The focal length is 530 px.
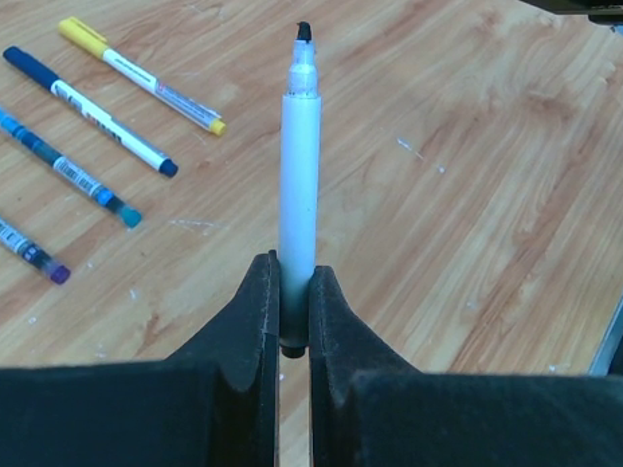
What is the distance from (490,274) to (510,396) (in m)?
0.322

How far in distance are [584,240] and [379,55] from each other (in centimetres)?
20.8

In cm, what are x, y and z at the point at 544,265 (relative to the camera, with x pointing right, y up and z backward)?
(15.5, -2.1, -35.3)

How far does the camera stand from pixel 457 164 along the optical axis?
38.0cm

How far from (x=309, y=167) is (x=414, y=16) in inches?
15.20

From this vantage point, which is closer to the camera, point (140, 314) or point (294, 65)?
point (294, 65)

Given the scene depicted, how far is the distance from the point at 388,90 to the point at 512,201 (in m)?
0.124

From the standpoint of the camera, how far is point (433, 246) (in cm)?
34.1

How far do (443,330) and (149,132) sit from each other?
22.1cm

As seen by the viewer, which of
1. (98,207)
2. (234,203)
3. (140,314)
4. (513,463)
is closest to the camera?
(513,463)

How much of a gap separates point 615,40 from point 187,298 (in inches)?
18.82

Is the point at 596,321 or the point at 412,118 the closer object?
the point at 596,321

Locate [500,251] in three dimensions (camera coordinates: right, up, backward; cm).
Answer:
(12.5, -1.2, -35.0)

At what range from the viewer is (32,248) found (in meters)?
0.273

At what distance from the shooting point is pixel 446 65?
0.432 m

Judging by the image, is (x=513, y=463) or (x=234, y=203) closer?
(x=513, y=463)

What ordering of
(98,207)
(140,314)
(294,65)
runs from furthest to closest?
(98,207) → (140,314) → (294,65)

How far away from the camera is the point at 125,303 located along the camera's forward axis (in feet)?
0.916

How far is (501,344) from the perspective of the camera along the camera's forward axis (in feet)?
1.042

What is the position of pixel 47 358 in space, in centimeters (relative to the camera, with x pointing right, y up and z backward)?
(-13.1, -6.2, -25.8)

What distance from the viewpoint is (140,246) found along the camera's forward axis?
29.7 centimetres

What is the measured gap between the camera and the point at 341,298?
0.114 metres

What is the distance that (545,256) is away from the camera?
1.169 ft
